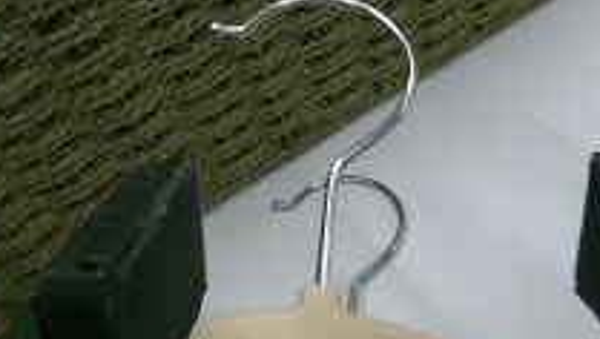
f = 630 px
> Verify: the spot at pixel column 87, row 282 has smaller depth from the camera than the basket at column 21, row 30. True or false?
True.
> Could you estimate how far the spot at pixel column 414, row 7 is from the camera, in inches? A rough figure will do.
It's about 10 inches away.
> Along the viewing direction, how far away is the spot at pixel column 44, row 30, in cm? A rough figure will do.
Depth: 18 centimetres.
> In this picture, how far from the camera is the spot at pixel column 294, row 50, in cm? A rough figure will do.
It's about 23 centimetres away.
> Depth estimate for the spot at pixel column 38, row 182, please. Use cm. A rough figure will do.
Looks like 21 centimetres.
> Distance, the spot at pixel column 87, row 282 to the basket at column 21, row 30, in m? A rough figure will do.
Roughly 0.13 metres.
